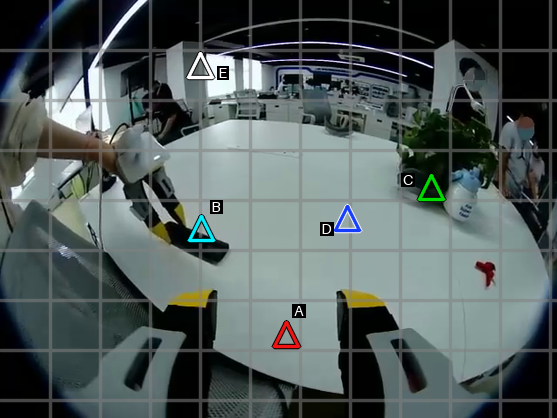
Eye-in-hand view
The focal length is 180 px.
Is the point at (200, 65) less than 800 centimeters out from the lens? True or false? True.
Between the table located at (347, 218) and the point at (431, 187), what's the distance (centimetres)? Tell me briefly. Best guess: 29.8 centimeters.
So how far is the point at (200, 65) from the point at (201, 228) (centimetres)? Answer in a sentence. That's roughly 508.2 centimeters.
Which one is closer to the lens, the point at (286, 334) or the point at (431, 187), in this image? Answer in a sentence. The point at (286, 334) is closer to the camera.
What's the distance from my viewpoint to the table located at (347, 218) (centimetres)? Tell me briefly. 36.0 centimeters or so.
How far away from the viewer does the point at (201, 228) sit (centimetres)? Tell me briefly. 33.7 centimeters, roughly.
